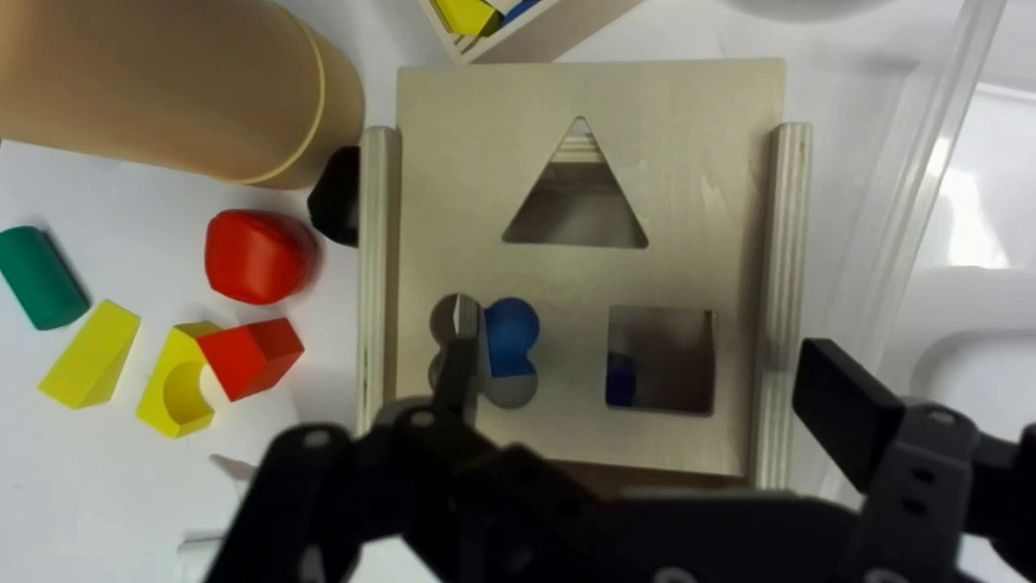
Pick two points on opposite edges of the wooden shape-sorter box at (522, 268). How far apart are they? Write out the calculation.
Actual span ≈ 12.6 cm
Edge pixels: (361, 265), (801, 274)
Apparent span = √((801 - 361)² + (274 - 265)²) = 440 px
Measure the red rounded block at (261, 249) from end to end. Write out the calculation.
Actual span ≈ 5.0 cm
Edge pixels: (257, 304), (264, 212)
Apparent span = √((264 - 257)² + (304 - 212)²) = 92 px
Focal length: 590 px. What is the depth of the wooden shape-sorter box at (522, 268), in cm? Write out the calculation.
Distance from the camera = focal length × actual span / apparent span = 590 × 12.6 / 440 = 16.9 cm
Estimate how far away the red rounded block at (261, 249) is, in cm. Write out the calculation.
Distance from the camera = focal length × actual span / apparent span = 590 × 5.0 / 92 = 32.1 cm
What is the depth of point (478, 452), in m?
0.101
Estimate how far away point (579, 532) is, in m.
0.079
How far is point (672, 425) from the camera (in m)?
0.175
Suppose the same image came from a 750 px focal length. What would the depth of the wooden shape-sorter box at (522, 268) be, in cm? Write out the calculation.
Distance from the camera = focal length × actual span / apparent span = 750 × 12.6 / 440 = 21.5 cm
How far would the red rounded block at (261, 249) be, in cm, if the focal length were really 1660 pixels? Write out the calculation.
Distance from the camera = focal length × actual span / apparent span = 1660 × 5.0 / 92 = 90.2 cm
